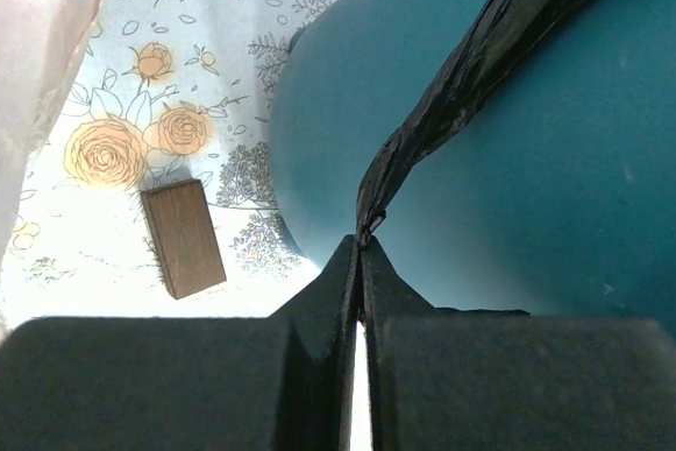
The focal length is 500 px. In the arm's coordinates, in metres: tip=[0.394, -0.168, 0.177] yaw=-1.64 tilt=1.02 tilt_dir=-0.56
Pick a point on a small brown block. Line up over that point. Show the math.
Small brown block: pixel (176, 209)
Where the gripper would land: (192, 206)
Error right in the picture: about -0.009 m
Error up in the picture: about -0.001 m
Picture right, in the arm's axes = (cos(yaw), sin(yaw)) = (cos(-1.64), sin(-1.64)) = (-0.069, -0.998)
Picture up, in the arm's axes = (-sin(yaw), cos(yaw)) = (0.998, -0.069)
Move = error right * picture right + error up * picture up = -0.009 * (-0.069, -0.998) + (-0.001) * (0.998, -0.069) = (0.000, 0.009) m
Target = tip + move = (0.394, -0.168) + (0.000, 0.009) = (0.394, -0.159) m
Length of the move = sqrt(0.000^2 + 0.009^2) = 0.009 m
Lined up to begin with (within 0.02 m)? 0.009 < 0.02, so yes
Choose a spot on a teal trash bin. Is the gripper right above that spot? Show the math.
Teal trash bin: pixel (642, 189)
Where the gripper would land: (192, 206)
Error right in the picture: about 0.008 m
Error up in the picture: about 0.018 m
Picture right, in the arm's axes = (cos(yaw), sin(yaw)) = (cos(-1.64), sin(-1.64)) = (-0.069, -0.998)
Picture up, in the arm's axes = (-sin(yaw), cos(yaw)) = (0.998, -0.069)
Move = error right * picture right + error up * picture up = 0.008 * (-0.069, -0.998) + 0.018 * (0.998, -0.069) = (0.017, -0.009) m
Target = tip + move = (0.394, -0.168) + (0.017, -0.009) = (0.411, -0.177) m
Length of the move = sqrt(0.017^2 + (-0.009)^2) = 0.019 m
Lined up (within 0.02 m)? 0.019 < 0.02, so yes
